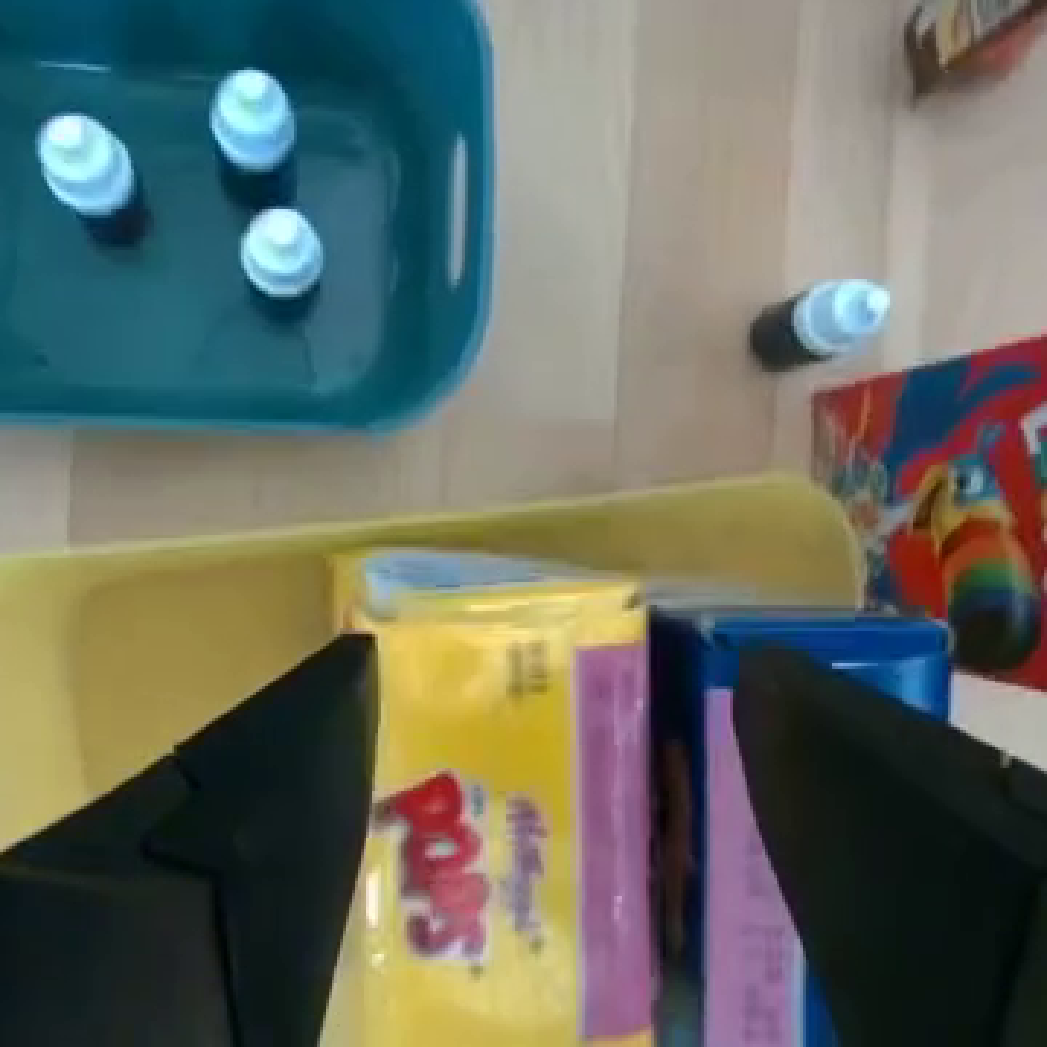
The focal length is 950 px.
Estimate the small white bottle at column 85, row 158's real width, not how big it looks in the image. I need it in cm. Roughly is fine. roughly 2cm
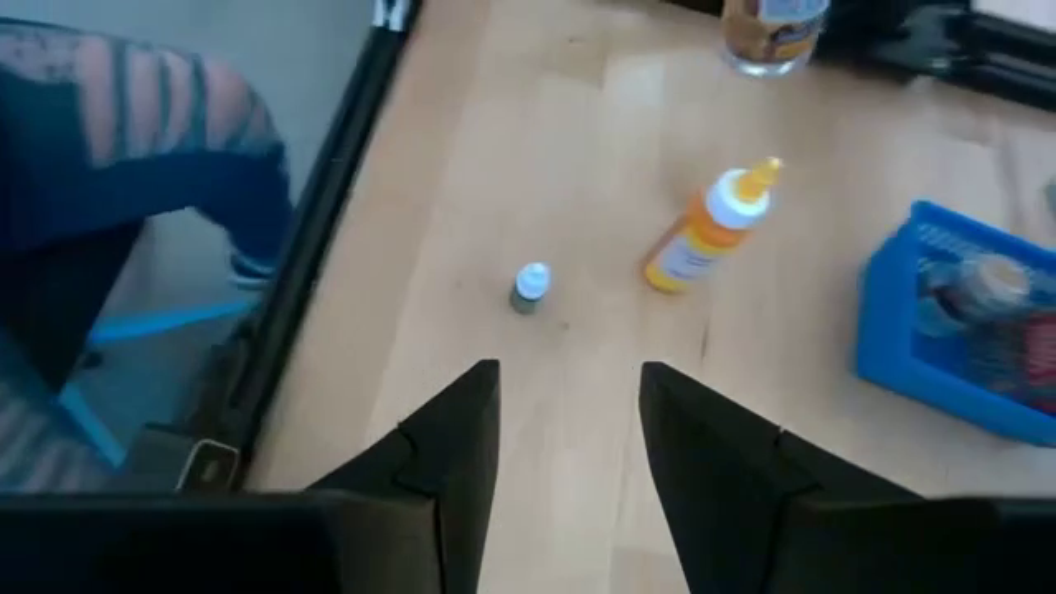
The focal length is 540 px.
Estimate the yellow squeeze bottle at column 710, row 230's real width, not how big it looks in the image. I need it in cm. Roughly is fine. roughly 3cm
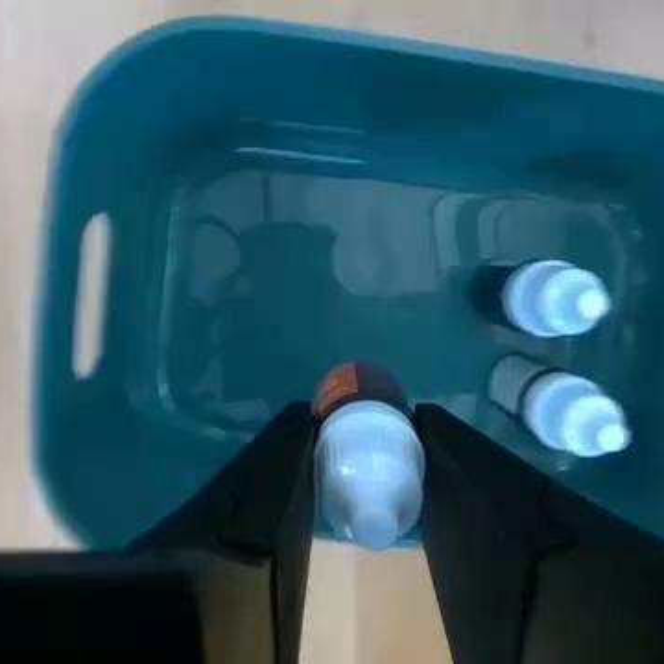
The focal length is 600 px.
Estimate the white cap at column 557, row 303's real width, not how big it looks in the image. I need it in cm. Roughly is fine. roughly 2cm
